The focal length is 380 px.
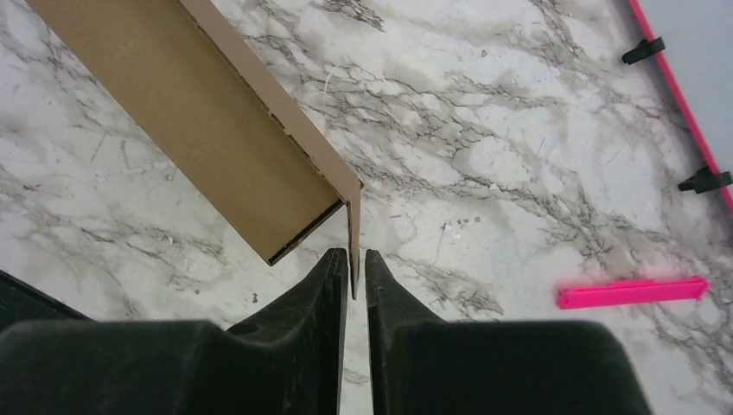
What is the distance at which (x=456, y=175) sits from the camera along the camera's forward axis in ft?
1.228

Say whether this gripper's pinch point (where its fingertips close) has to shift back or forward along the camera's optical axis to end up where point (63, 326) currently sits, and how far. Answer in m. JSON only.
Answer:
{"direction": "back", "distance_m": 0.115}

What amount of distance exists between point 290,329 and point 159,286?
0.331 metres

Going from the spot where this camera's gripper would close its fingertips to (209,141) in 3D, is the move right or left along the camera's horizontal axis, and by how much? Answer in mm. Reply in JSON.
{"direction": "left", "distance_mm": 67}

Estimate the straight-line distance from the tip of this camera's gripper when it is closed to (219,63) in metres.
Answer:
0.109

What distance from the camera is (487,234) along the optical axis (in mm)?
380

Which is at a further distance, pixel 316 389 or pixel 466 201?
pixel 466 201

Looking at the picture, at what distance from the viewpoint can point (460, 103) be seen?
372mm

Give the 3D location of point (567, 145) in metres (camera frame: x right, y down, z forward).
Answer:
(0.206, -0.066, 0.387)

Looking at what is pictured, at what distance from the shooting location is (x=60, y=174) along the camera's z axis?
0.333 meters

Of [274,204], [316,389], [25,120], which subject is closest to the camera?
[316,389]

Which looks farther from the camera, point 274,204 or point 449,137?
point 449,137

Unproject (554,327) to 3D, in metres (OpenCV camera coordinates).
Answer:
(0.017, 0.010, 0.033)

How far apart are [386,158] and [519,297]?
19.9cm

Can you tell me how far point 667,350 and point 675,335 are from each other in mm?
19

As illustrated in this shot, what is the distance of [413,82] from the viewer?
366 mm

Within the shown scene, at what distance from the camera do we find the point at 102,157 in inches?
13.25

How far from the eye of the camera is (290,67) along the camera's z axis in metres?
0.352

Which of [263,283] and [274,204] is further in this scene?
[263,283]

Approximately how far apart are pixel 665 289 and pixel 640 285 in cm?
3.0

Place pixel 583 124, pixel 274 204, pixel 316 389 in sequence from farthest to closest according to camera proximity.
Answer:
1. pixel 583 124
2. pixel 274 204
3. pixel 316 389

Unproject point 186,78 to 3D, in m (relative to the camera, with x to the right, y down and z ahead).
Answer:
(-0.083, -0.060, 0.169)

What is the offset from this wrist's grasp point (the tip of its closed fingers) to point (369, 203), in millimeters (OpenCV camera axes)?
(6, -25, 216)

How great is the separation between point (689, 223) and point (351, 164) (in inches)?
14.77

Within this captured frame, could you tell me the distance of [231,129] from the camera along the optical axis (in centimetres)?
17.1

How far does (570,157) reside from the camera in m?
0.388

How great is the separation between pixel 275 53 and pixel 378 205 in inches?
6.81
